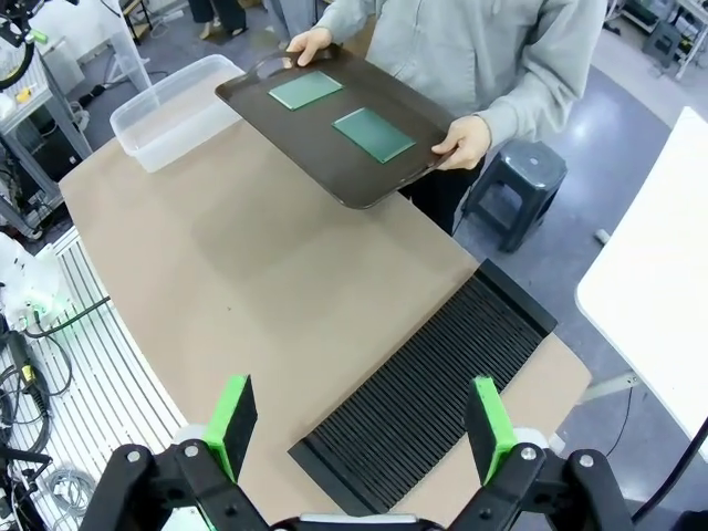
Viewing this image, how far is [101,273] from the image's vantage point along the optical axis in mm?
726

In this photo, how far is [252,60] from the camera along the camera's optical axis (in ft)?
7.447

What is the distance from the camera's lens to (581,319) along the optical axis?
162.5cm

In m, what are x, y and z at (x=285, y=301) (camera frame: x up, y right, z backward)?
(-0.047, -0.122, -0.711)

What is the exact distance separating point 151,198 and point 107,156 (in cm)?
23.0

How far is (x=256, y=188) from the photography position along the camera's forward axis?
2.662ft

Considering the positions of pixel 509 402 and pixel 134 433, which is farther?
pixel 134 433

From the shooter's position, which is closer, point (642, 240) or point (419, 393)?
point (419, 393)

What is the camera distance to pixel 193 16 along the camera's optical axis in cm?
255.5

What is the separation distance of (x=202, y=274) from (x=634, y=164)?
8.442 ft

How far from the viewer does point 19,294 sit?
2.378 feet

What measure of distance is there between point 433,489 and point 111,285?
72.4 cm

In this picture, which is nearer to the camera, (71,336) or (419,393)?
(419,393)

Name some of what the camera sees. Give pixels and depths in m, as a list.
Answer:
- rack (427, 397): 0.627 m
- stool (512, 177): 1.496 m

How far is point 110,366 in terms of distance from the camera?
77.9 centimetres

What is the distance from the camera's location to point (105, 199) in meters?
0.801

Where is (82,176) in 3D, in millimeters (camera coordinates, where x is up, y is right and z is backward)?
(256, -698, -832)

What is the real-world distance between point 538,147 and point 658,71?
2.680 metres
